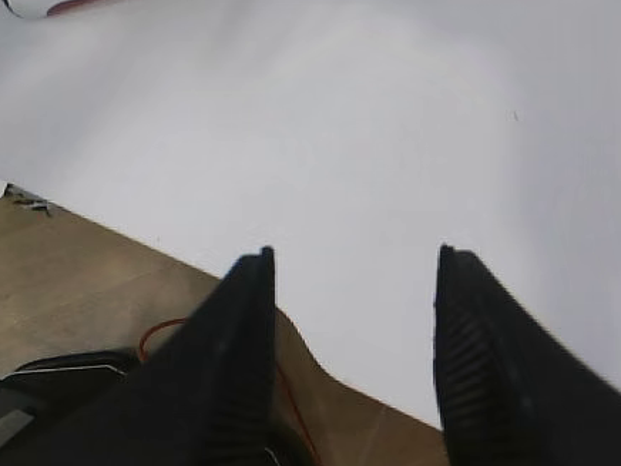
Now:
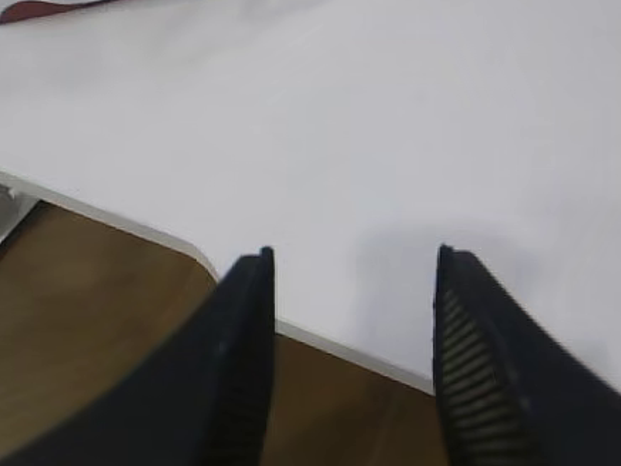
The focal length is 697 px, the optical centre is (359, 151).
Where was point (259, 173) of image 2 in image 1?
[341, 216]
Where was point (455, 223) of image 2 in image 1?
[543, 281]
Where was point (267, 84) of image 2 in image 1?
[345, 93]
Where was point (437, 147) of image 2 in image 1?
[531, 181]
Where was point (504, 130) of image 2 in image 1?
[608, 157]
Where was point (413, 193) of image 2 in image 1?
[501, 243]
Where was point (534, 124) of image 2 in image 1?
out of view
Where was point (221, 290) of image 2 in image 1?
on the gripper
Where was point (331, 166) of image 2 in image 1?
[415, 206]
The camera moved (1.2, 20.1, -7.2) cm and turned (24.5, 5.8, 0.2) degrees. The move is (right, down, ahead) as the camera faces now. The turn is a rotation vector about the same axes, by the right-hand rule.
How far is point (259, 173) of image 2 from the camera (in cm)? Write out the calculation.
Same point in image 1: (341, 216)
Lens distortion: small
With the camera's turn undone = (341, 216) rotated by (-24.5, -5.8, -0.2) degrees = (262, 553)
Shift in y = 553 − 173 = 380 px
Pixels from centre = 553 − 151 = 402 px
Depth = (focal length × move down − pixels from centre × move ahead) ÷ shift = (697 × 20.1 − 402 × (-7.2)) ÷ 380 = (14009.7 − (-2894.4)) ÷ 380 = 16904.1 ÷ 380 = 44.5 cm
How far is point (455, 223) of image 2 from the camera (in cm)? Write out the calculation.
Same point in image 1: (543, 281)
Lens distortion: small
With the camera's turn undone = (543, 281) rotated by (-24.5, -5.8, -0.2) degrees = (498, 631)
Shift in y = 631 − 223 = 408 px
Pixels from centre = 631 − 151 = 480 px
Depth = (focal length × move down − pixels from centre × move ahead) ÷ shift = (697 × 20.1 − 480 × (-7.2)) ÷ 408 = (14009.7 − (-3456)) ÷ 408 = 17465.7 ÷ 408 = 42.8 cm
